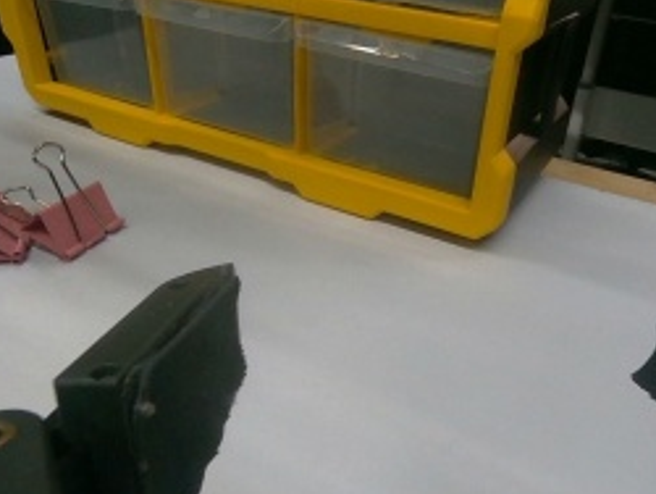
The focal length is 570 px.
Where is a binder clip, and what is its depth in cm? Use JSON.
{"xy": [69, 224], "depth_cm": 29.4}
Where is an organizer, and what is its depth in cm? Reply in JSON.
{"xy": [321, 67], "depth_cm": 32.8}
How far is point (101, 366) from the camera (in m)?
0.066
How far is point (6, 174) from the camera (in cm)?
36.2
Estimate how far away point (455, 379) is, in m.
0.237
